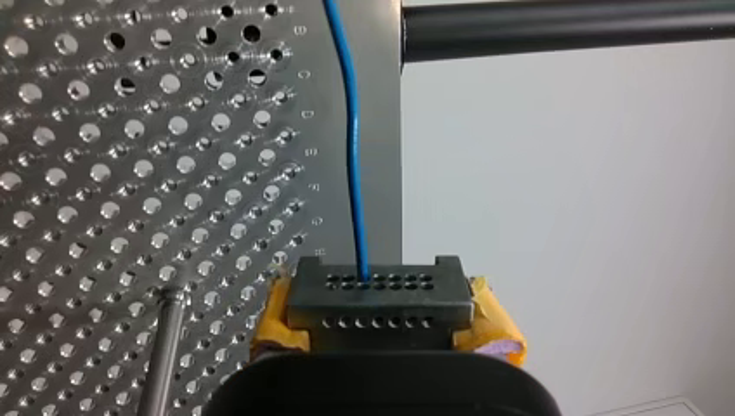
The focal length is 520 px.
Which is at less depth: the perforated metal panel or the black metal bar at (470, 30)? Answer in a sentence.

The nearer one is the perforated metal panel.

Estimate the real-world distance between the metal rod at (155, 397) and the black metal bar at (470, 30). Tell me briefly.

245mm

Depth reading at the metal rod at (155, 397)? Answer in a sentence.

The depth is 223mm.

